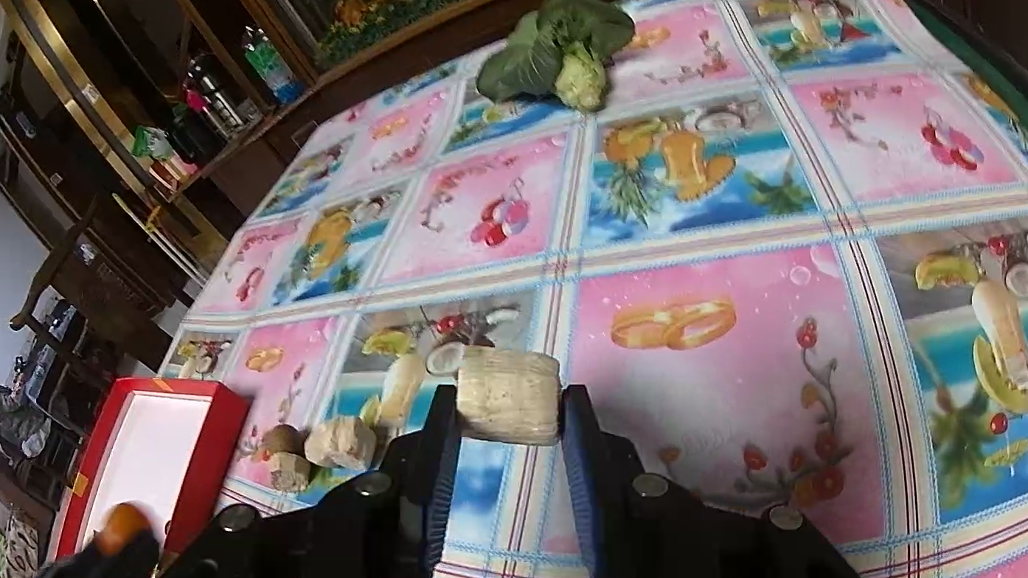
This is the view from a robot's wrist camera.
Distance of the patterned tablecloth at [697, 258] relative to the pale cut chunk at [507, 396]?
[a] 126 mm [b] 268 mm
Answer:
a
What's the pale cut chunk's width?
[a] 44 mm [b] 16 mm [c] 27 mm
Answer:
c
Estimate the real-world distance between the box at [144, 450] and the leafy green vegetable at [557, 48].
[a] 738 mm [b] 489 mm
Answer:
b
Where along the depth axis is the patterned tablecloth, counting from the camera?
[a] 194 mm [b] 287 mm
Answer:
a
